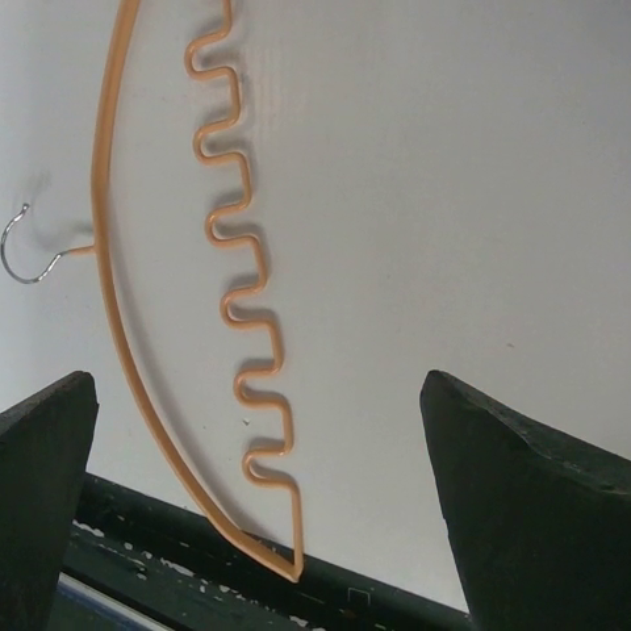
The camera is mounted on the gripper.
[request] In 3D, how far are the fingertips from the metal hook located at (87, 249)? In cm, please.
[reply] Roughly 26.7 centimeters
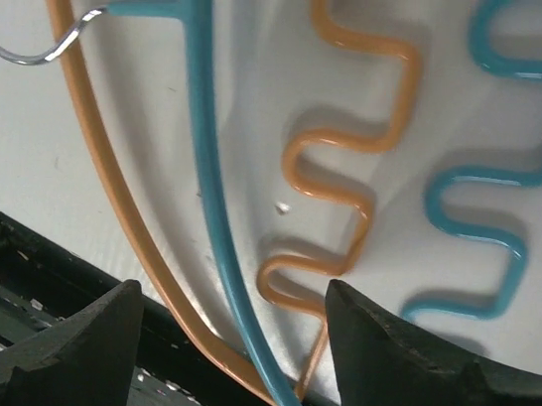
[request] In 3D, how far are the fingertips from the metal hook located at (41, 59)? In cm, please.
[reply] Roughly 11.0 centimeters
